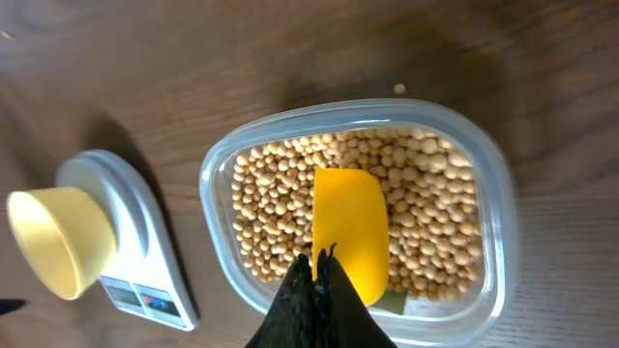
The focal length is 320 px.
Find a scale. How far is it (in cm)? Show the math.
Pixel: (140, 278)
Edges: (87, 151), (165, 324)
Size in the image = √((165 − 87)² + (324 − 151)²) = 190 px
Physical size ≈ 22.3 cm
Depth = focal length × physical size ÷ size in the image = 320 × 22.3 ÷ 190 = 37.6 cm
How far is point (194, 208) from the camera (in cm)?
31.4
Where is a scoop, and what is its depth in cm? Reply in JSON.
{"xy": [351, 222], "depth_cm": 12.4}
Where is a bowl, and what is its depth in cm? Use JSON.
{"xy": [441, 324], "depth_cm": 14.6}
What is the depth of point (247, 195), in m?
0.191
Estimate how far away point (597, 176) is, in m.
0.158
